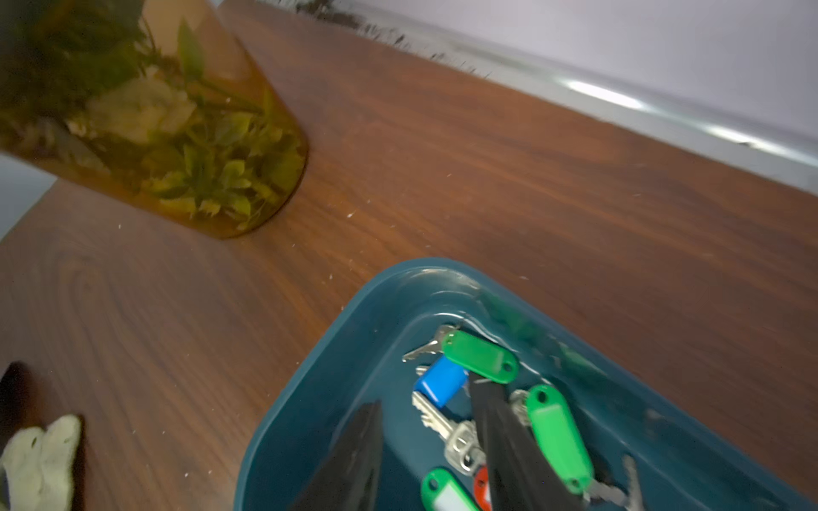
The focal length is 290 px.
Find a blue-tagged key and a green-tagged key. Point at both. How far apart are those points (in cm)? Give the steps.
Blue-tagged key: at (444, 378), depth ≈ 18.8 cm
Green-tagged key: at (484, 357), depth ≈ 18.6 cm
Offset in the image plane ≈ 2.9 cm
Depth offset = 18.8 − 18.6 = 0.2 cm
Distance = √(offset in the image plane² + depth offset²) = √(2.9² + 0.2²) = 2.9 cm
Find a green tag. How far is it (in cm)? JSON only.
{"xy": [436, 483], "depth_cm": 17.6}
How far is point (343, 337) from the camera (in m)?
0.164
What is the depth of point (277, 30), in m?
0.385
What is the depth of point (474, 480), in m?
0.171
